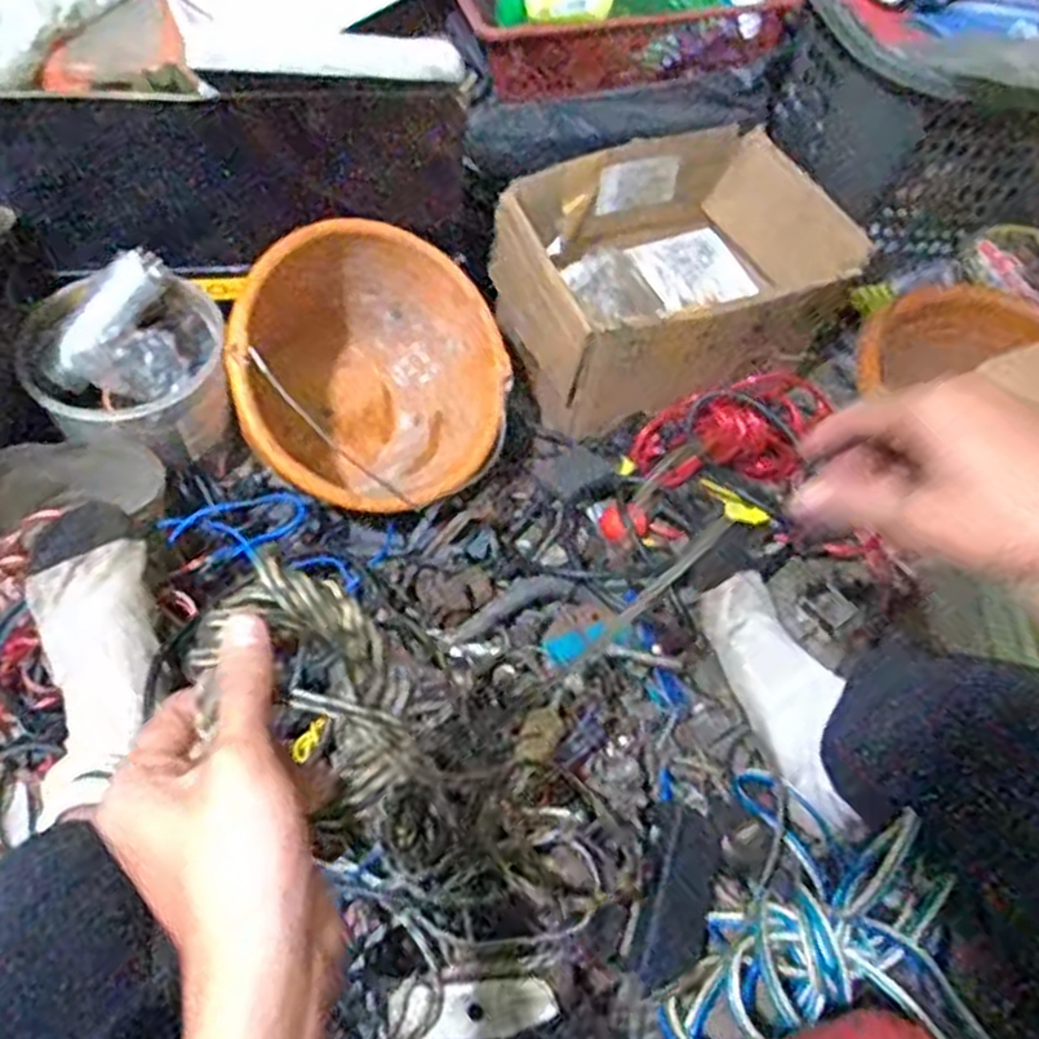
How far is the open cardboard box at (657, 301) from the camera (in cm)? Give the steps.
Edges: (514, 357), (863, 230)
Physical size ≈ 37.4 cm
Size in pixels = √((863 − 514)² + (357 − 230)²) = 371 px
Focal length ≈ 920 px
Distance from the camera = focal length × physical size / size in pixels = 920 × 37.4 / 371 = 92.7 cm
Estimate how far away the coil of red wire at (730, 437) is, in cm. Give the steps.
Edges: (627, 457), (832, 403)
Physical size ≈ 20.5 cm
Size in pixels = √((832 − 627)² + (457 − 403)²) = 212 px
Distance from the camera = focal length × physical size / size in pixels = 920 × 20.5 / 212 = 89.0 cm
